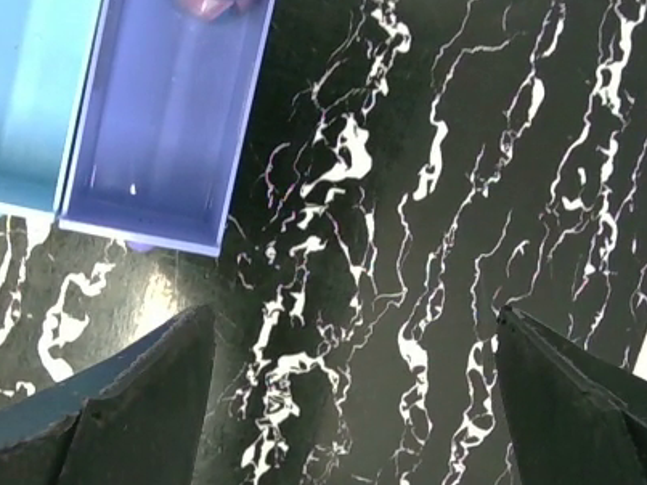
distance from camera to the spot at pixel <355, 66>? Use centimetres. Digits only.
38.5
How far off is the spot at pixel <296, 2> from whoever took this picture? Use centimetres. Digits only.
37.2
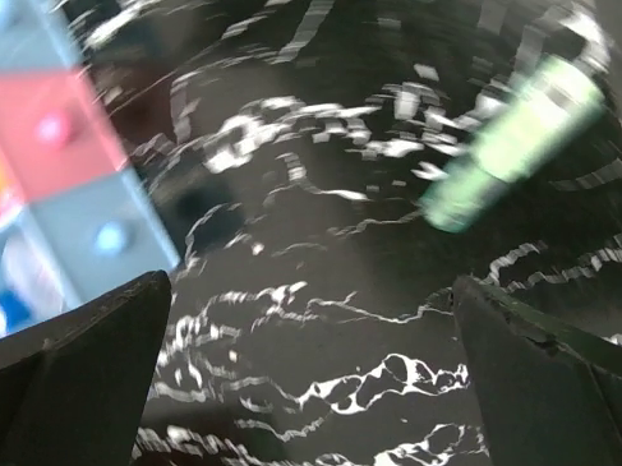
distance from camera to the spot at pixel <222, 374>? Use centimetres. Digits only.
35.7
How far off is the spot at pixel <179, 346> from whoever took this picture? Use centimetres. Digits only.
37.2
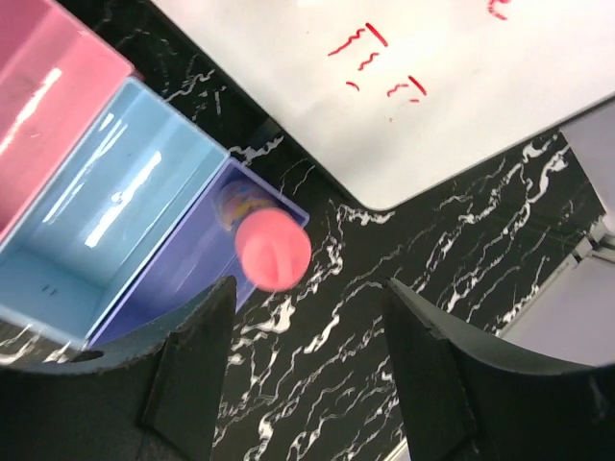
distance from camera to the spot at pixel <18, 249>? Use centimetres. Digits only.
27.8
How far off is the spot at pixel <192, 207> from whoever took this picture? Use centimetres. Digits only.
24.9
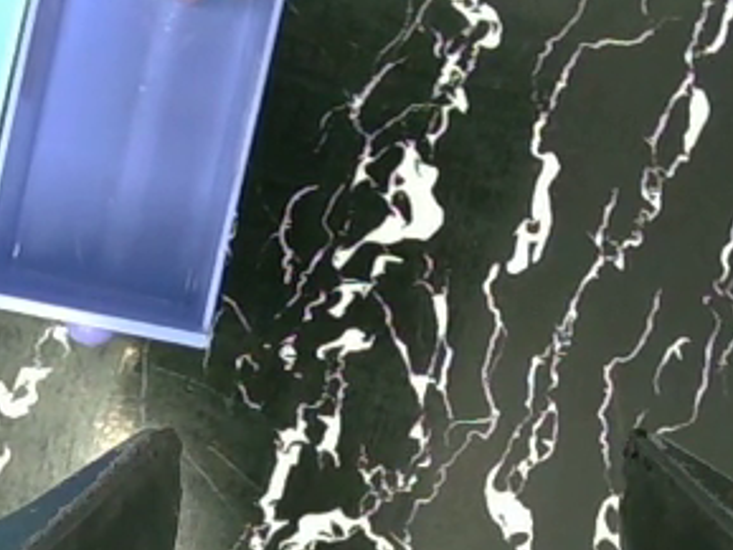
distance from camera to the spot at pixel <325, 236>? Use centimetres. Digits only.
40.3
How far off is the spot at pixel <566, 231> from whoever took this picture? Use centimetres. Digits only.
42.1
